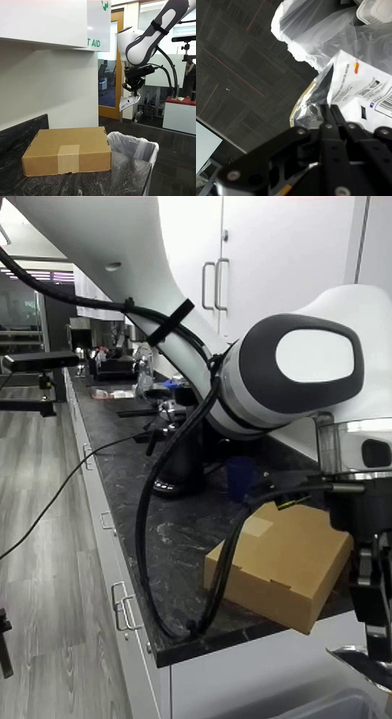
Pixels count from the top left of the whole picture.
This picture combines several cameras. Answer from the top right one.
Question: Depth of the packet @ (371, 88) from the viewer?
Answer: 0.174 metres

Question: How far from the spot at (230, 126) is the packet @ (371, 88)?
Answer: 2.190 metres

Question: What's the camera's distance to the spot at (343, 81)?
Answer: 0.165 metres

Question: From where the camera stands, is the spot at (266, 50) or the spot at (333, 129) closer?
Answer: the spot at (333, 129)

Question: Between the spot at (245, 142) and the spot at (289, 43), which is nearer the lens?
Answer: the spot at (289, 43)

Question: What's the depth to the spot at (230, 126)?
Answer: 2.202 metres

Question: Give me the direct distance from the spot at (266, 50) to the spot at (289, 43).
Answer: 0.959 metres

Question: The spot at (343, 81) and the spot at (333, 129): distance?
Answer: 0.055 metres

